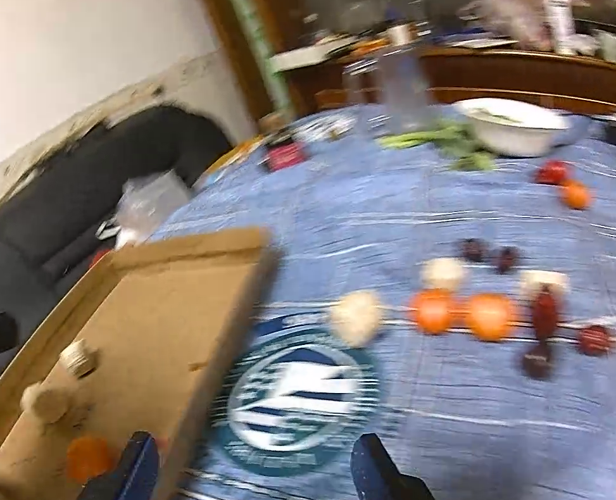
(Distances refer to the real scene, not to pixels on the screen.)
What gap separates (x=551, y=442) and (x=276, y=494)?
158 mm

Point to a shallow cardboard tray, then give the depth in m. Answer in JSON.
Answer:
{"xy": [195, 256], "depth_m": 0.397}

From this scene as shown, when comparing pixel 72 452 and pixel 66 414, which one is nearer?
pixel 72 452

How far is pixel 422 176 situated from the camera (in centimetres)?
45.4

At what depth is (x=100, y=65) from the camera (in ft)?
4.179

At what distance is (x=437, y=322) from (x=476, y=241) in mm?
103

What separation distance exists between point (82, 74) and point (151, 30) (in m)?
0.380

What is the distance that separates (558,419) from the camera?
0.173 metres

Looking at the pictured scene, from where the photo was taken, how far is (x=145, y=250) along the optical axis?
411mm

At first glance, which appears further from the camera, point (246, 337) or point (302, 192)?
point (302, 192)

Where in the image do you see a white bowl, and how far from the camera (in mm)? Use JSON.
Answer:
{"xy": [512, 126], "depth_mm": 417}

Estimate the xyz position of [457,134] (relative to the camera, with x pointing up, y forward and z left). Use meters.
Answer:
(0.175, 0.520, -0.217)

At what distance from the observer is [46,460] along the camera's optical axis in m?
0.211

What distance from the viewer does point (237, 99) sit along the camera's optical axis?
1.775 meters

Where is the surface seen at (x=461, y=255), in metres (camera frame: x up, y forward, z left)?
(0.001, 0.314, -0.131)

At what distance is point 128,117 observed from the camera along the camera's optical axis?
4.382ft

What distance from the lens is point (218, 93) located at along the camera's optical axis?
1.698 meters

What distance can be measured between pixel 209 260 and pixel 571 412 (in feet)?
1.134

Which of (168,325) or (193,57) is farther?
(193,57)
